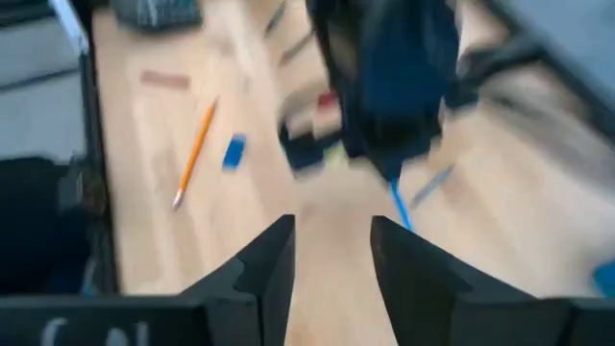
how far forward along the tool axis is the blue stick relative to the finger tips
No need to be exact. 280 mm or so.
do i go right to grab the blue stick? yes
